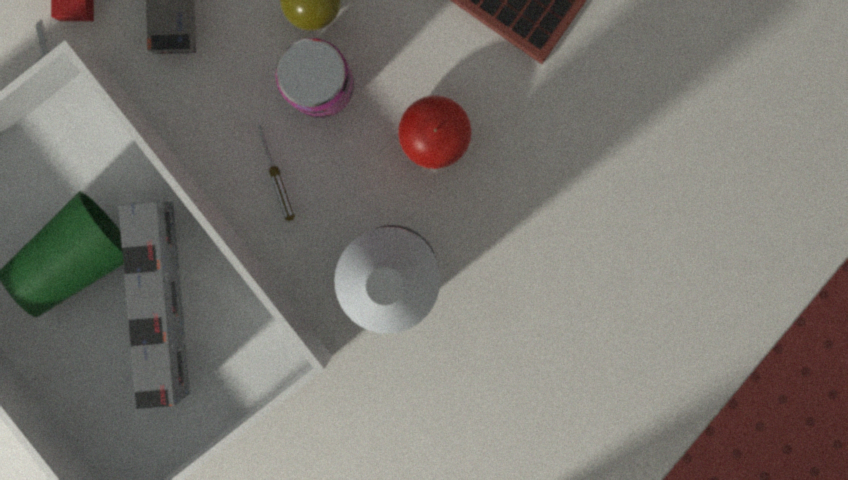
**Question:** Is the distance from the camera to the bottle @ x=388, y=279 smaller than the distance from the camera to the spot at x=159, y=76?
[A] Yes
[B] No
**Answer:** A

**Question:** i need the depth for the box @ x=154, y=303
[A] 4.92 m
[B] 2.59 m
[C] 1.36 m
[D] 0.72 m
**Answer:** C

**Question:** How much distance separates the camera from the spot at x=401, y=337?
[A] 1.45 m
[B] 0.83 m
[C] 0.48 m
[D] 0.27 m
**Answer:** A

**Question:** Tell me the distance from the camera to the screwdriver @ x=279, y=185.
[A] 11.84 m
[B] 2.91 m
[C] 5.87 m
[D] 1.44 m
**Answer:** D

